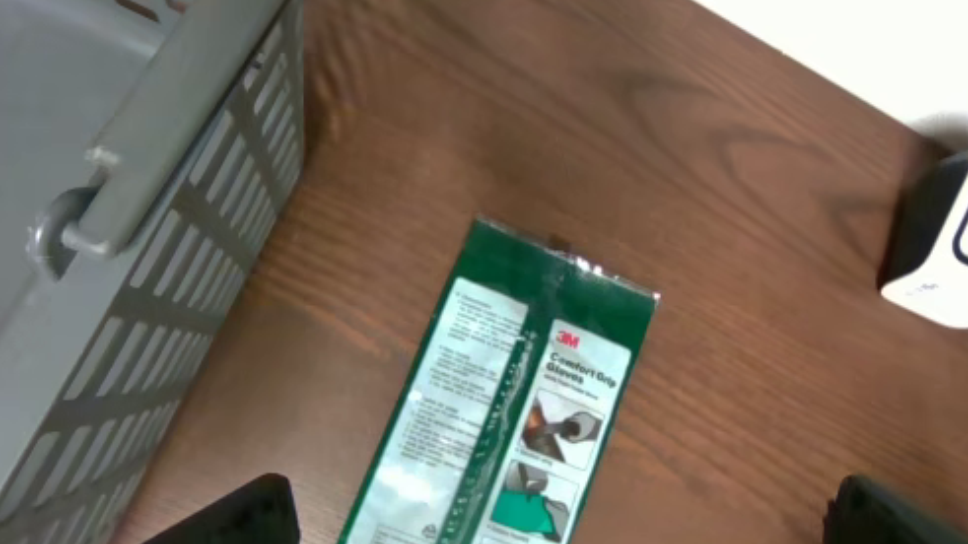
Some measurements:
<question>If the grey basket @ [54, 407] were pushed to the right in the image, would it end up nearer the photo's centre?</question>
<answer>Yes.</answer>
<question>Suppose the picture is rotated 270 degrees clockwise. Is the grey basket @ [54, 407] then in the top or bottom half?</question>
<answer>Bottom.</answer>
